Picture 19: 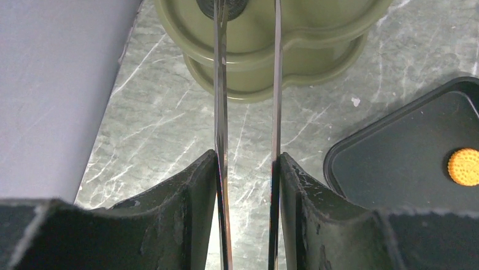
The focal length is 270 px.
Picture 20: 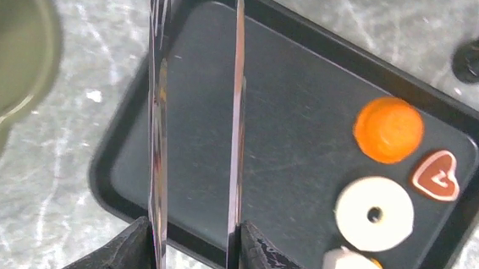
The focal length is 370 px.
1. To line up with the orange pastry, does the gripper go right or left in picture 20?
right
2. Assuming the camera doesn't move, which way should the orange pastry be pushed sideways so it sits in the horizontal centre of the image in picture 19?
left
